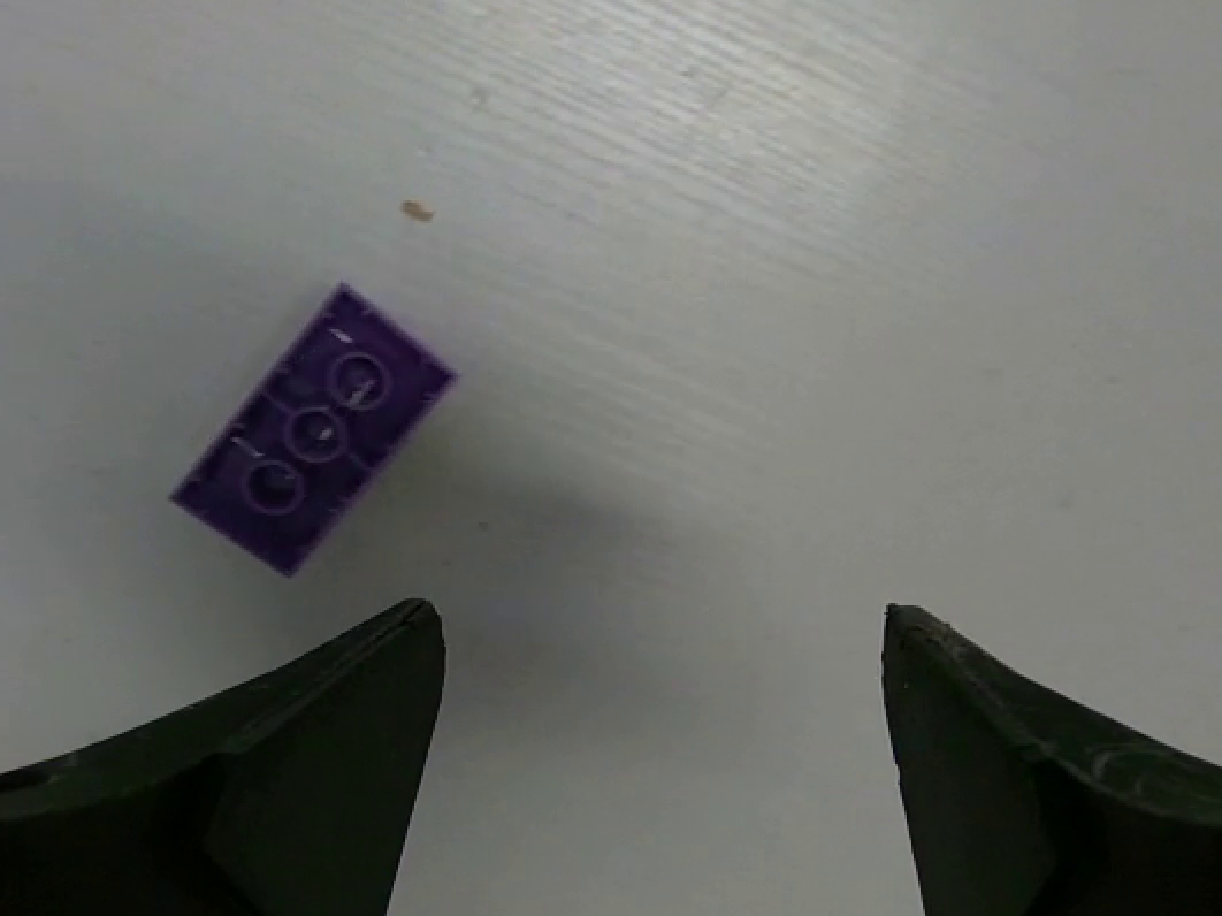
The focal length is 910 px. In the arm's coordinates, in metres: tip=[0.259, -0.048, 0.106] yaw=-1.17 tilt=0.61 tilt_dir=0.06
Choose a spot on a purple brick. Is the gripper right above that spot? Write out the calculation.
Purple brick: pixel (353, 385)
Spot straight below the gripper: (590, 473)
Gap right in the image ≈ -0.054 m
Gap up in the image ≈ 0.029 m
Image right, in the arm's axes = (cos(yaw), sin(yaw)) = (cos(-1.17), sin(-1.17)) = (0.390, -0.921)
Image up, in the arm's axes = (-sin(yaw), cos(yaw)) = (0.921, 0.390)
Move = gap right · image right + gap up · image up = -0.054 · (0.390, -0.921) + 0.029 · (0.921, 0.390) = (0.006, 0.061) m
Goal = tip + move = (0.259, -0.048) + (0.006, 0.061) = (0.265, 0.013) m
Distance to move = √(0.006² + 0.061²) = 0.061 m
Lined up (within 0.02 m)? 0.061 ≥ 0.02, so no
